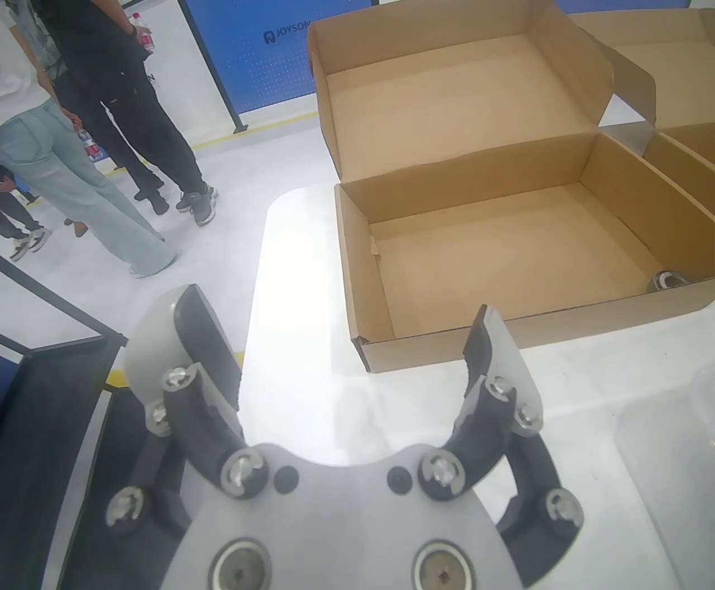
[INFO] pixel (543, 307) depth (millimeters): 251
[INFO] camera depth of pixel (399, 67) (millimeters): 364
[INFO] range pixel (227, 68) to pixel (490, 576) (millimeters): 3166
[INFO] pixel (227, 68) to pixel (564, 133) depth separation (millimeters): 1931
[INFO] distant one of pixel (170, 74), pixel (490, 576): pixel (170, 74)
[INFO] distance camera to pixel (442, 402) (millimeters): 223
